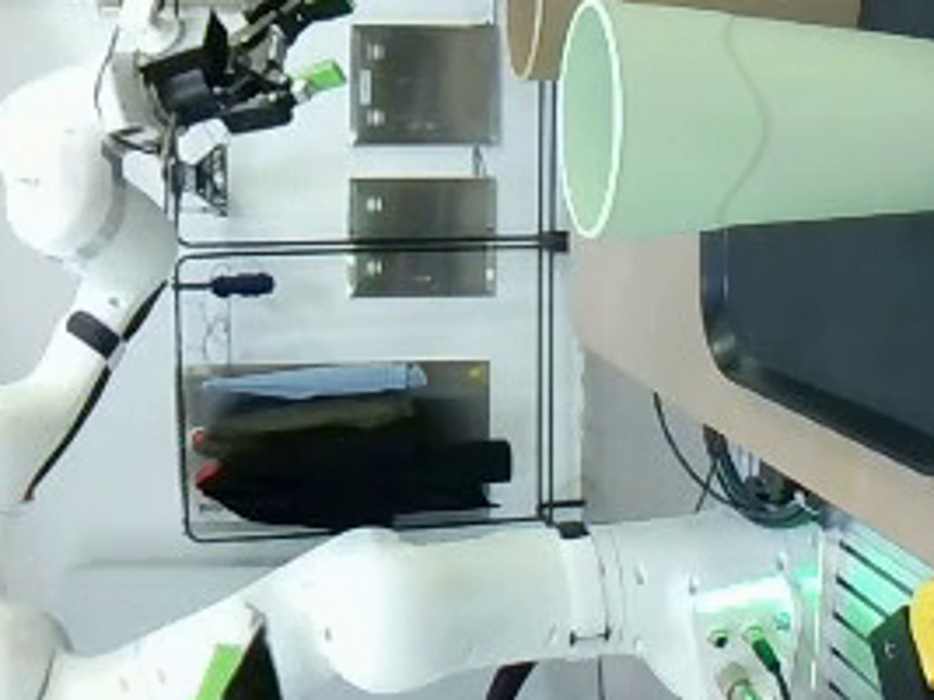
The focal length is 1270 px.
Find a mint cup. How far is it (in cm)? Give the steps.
Position in the image: (708, 120)
Opposite edges: (781, 22), (781, 222)
Apparent span = 222 - 22 = 200 px
True span ≈ 7.2 cm
Distance from the camera = focal length · true span / apparent span = 1270 · 7.2 / 200 = 45.7 cm
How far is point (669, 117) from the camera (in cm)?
41.8
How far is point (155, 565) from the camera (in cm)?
414.7
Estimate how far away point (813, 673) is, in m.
0.96
